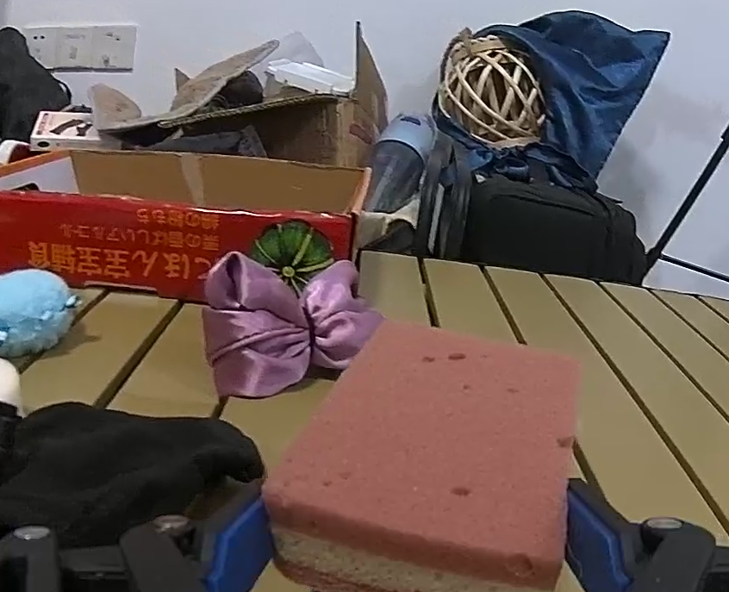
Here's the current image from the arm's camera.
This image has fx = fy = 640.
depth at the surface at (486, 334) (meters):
0.450
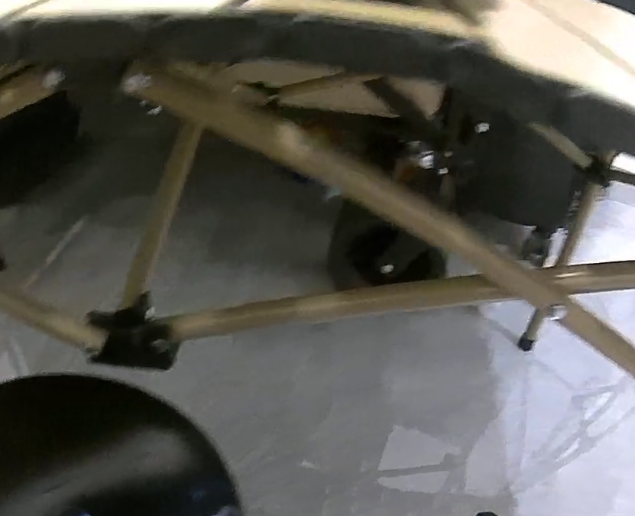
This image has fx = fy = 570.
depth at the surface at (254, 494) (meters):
0.560
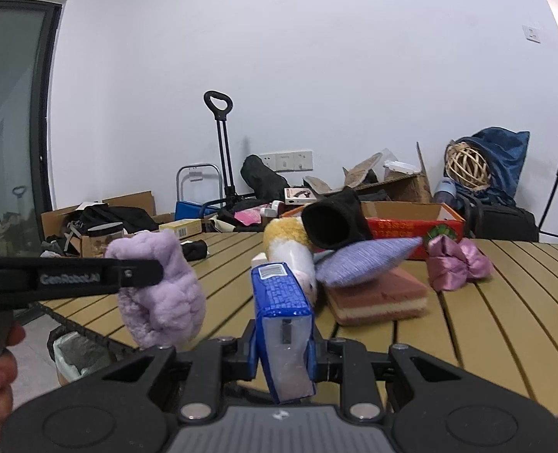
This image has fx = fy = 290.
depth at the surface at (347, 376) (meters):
0.067
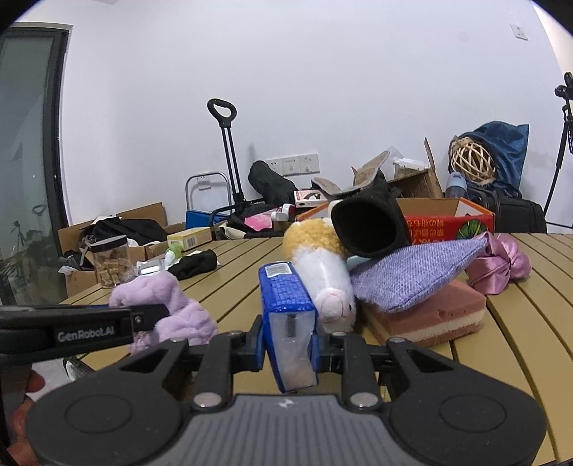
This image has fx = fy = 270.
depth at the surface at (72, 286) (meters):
1.235
